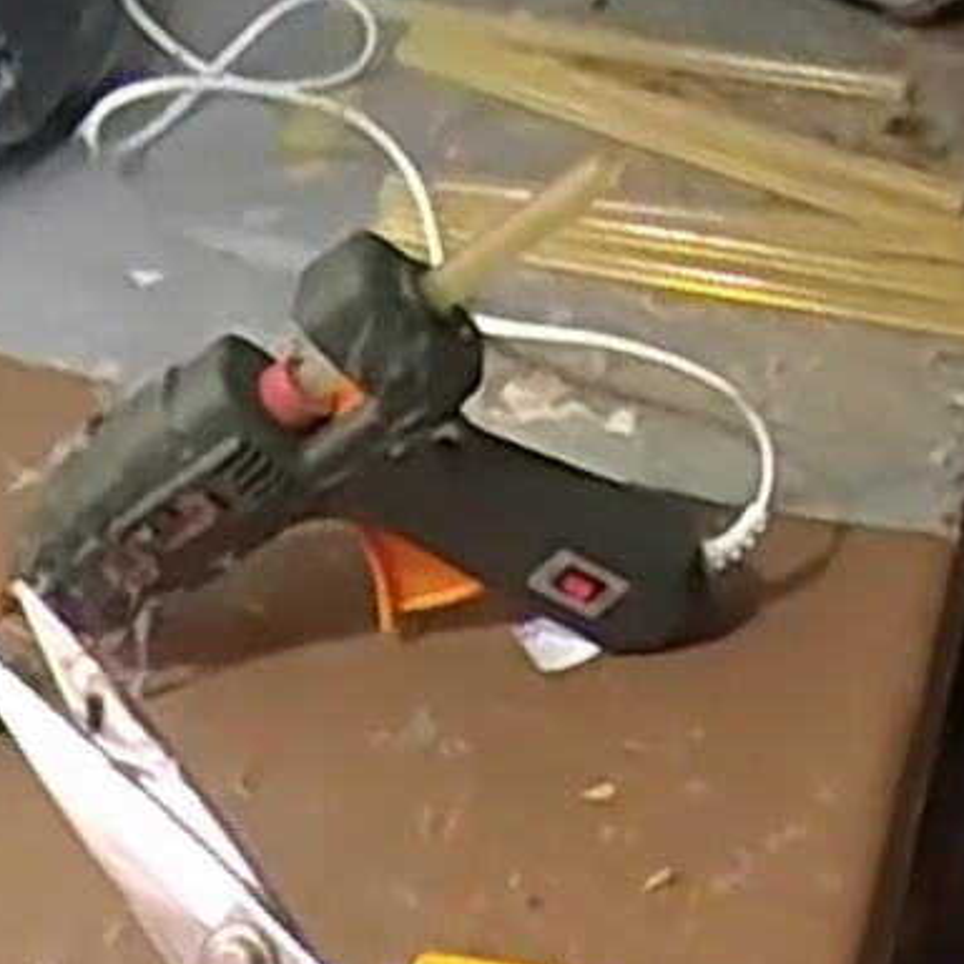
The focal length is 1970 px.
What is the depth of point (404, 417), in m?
0.548
